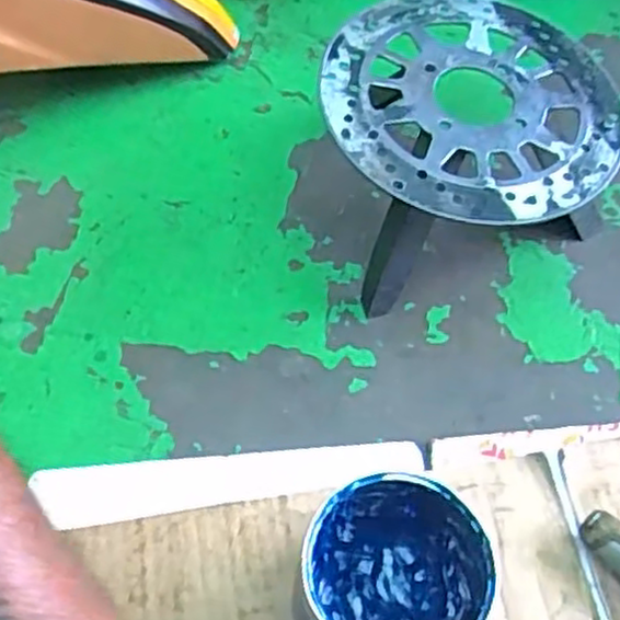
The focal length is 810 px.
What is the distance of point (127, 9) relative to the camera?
0.647 m

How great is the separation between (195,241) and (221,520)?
0.229m

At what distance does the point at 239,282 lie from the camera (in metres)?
0.621

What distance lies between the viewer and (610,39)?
2.641 feet

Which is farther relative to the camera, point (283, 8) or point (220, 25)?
point (283, 8)

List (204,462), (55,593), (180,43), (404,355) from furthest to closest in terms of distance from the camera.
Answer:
(180,43) > (404,355) > (204,462) > (55,593)

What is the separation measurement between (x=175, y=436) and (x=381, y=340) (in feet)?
0.545

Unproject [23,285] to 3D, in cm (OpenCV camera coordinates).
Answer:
(-21.4, -1.9, 60.8)

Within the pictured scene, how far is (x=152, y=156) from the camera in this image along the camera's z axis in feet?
2.247

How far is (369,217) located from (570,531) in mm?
283

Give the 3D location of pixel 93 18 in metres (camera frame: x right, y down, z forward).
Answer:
(-0.170, -0.230, 0.633)

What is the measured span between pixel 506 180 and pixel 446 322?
0.430 feet

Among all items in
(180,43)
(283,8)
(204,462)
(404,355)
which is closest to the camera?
(204,462)

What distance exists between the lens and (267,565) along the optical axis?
50.5 cm

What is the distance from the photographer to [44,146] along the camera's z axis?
0.680m

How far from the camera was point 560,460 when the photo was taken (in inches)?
22.11

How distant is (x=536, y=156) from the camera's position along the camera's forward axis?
540 mm

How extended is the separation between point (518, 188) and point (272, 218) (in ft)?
0.707

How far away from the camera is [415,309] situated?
0.619 metres

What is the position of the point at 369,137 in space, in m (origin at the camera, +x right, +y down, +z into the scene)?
(0.040, -0.115, 0.534)

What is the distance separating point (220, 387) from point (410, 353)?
14.2 centimetres

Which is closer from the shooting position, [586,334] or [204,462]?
[204,462]
